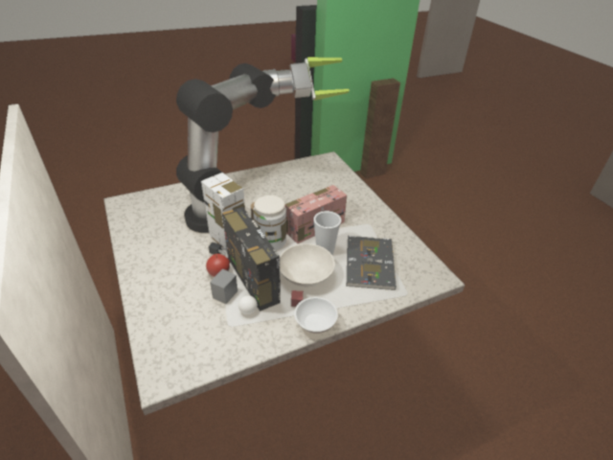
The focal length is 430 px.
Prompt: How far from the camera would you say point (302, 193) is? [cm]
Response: 139.3 centimetres

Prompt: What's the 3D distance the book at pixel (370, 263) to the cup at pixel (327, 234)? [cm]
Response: 14.1 centimetres

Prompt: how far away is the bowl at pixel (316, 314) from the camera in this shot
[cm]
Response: 100.5 centimetres

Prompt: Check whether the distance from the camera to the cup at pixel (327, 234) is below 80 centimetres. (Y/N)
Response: N

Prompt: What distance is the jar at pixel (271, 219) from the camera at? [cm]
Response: 109.8 centimetres

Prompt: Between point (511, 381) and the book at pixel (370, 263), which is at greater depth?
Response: point (511, 381)

